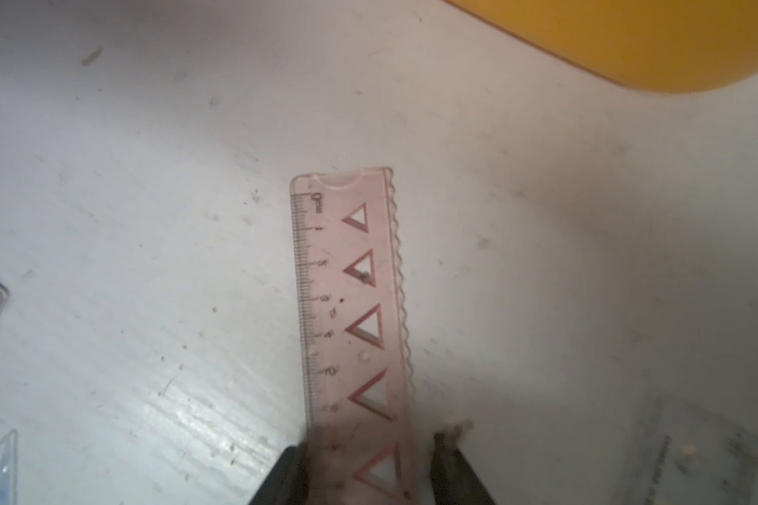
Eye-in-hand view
Shift the hand to face the pink stencil ruler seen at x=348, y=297: how much over and up or down? In cm, please.
Left by 0.6cm, up by 4.0cm.

how far do the fingers have to go forward to get to the pink stencil ruler
In cm, please.
About 1.8cm.

